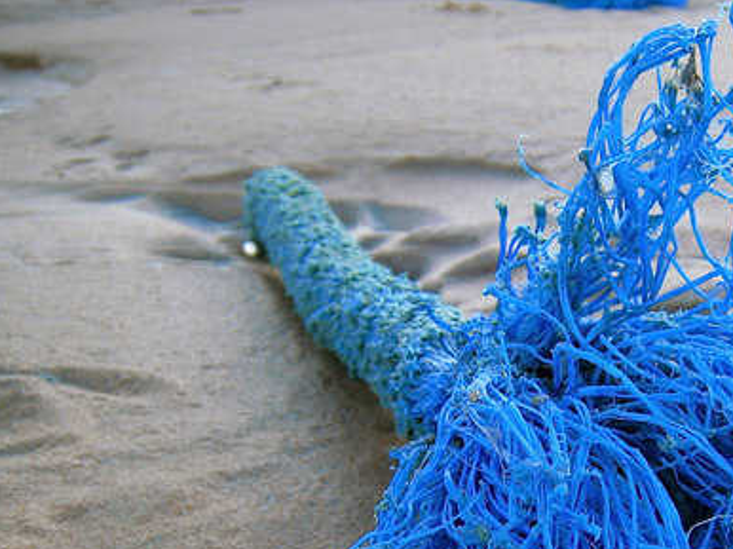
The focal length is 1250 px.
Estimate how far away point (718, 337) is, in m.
0.543
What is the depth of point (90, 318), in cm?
90.7
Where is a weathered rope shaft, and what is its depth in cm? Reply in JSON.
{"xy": [352, 295], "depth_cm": 76.1}
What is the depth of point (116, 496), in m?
0.724
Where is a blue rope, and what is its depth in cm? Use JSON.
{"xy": [627, 454], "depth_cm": 51.3}
